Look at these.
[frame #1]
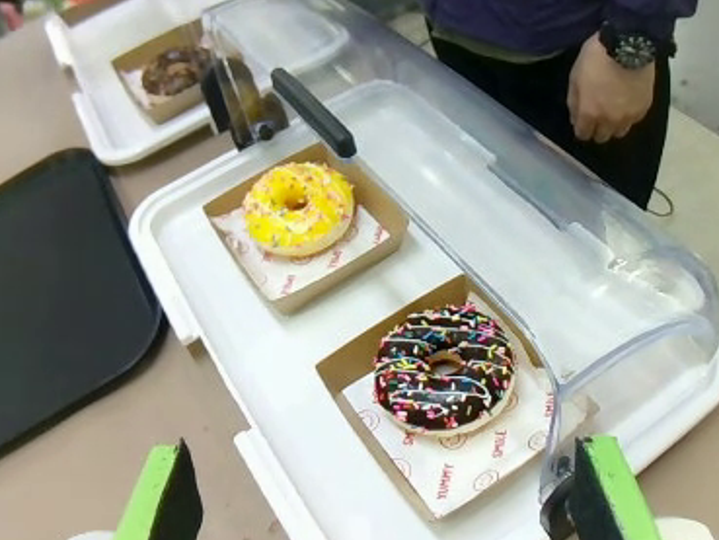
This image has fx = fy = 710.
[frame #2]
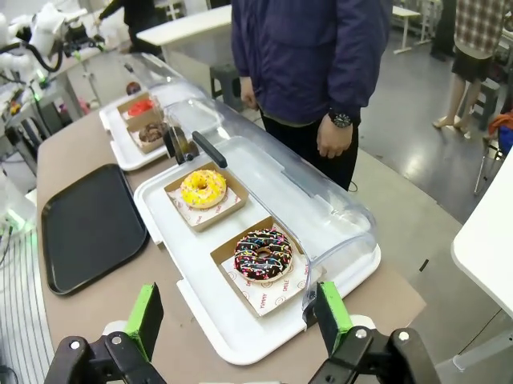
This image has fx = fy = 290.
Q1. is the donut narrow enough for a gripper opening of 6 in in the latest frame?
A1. Yes.

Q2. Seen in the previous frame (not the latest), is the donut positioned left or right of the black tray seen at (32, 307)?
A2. right

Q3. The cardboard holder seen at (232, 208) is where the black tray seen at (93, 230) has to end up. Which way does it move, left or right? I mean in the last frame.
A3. right

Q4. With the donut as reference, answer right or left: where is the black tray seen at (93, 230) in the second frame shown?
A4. left

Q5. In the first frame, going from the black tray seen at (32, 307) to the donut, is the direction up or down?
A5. down

